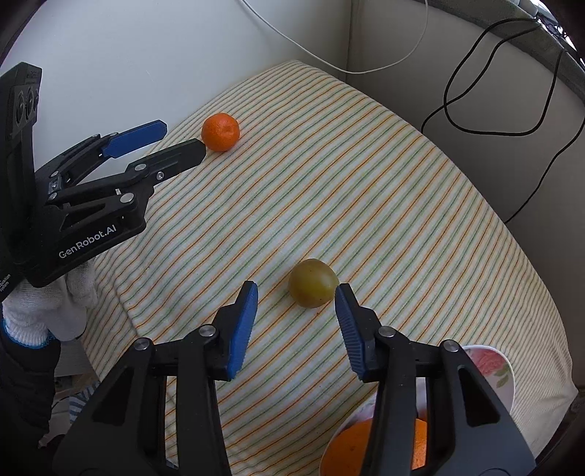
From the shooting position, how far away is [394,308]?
0.483 ft

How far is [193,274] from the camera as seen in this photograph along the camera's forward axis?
0.166 meters

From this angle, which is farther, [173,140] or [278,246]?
[173,140]

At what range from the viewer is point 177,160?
113 millimetres

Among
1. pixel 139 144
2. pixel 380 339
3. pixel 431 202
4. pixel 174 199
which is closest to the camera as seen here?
pixel 380 339

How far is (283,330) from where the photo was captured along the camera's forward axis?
0.151 metres

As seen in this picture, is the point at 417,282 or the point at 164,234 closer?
the point at 417,282

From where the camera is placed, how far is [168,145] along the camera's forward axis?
0.215 m

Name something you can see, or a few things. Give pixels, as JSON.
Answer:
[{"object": "white glove", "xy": [47, 311]}]

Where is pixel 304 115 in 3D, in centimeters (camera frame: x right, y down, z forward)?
(1.1, -11.7, 20.5)

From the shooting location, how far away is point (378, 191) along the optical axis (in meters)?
0.174

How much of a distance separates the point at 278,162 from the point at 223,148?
0.053m

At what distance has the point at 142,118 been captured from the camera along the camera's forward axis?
0.183m

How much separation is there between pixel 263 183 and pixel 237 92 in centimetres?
14.2

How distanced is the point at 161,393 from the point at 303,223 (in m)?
0.145

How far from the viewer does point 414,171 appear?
177 mm

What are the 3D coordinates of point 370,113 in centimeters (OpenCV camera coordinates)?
(7.9, -12.1, 20.0)

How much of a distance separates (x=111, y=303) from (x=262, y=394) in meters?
0.167
